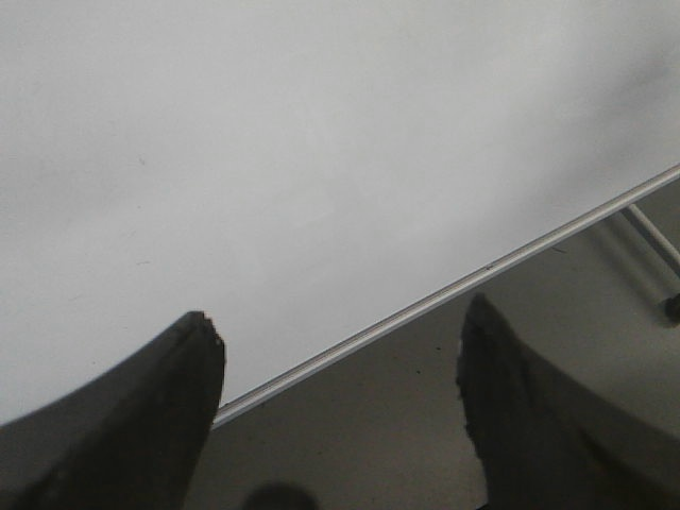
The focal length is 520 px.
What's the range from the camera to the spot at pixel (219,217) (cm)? 35.6 centimetres
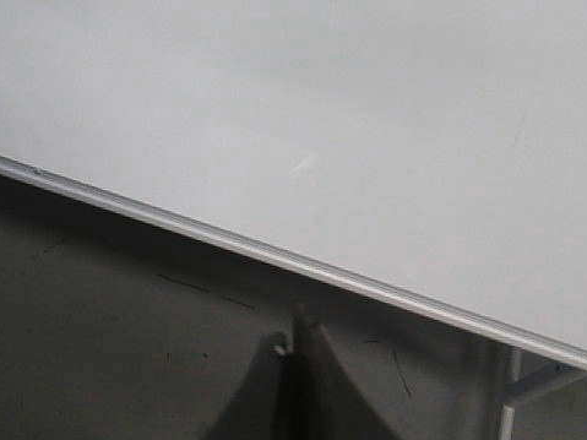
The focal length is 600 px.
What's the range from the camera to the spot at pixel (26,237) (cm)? 121.6 centimetres
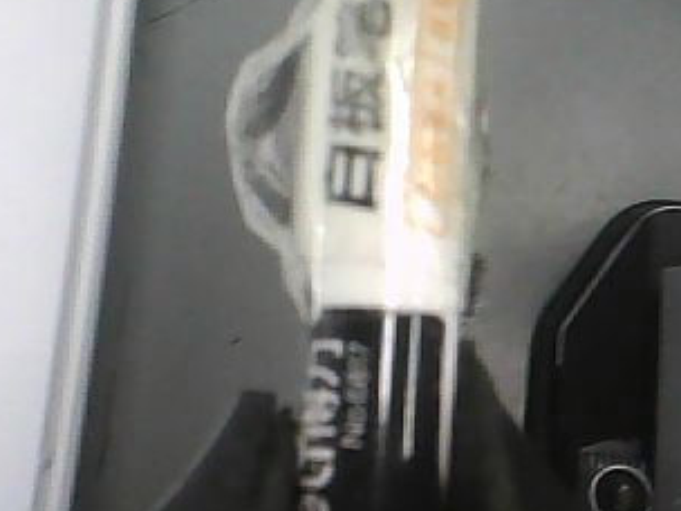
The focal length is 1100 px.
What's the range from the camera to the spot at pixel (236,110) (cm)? 13.8 centimetres
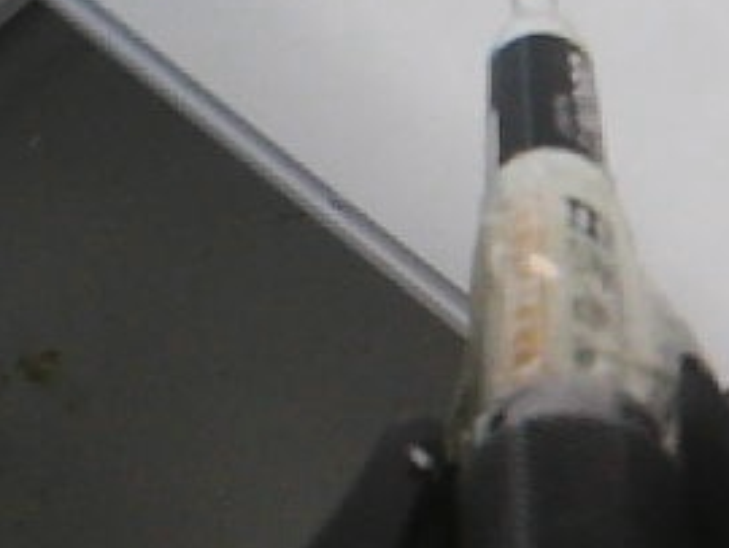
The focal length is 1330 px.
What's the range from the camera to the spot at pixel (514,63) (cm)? 15.3 centimetres
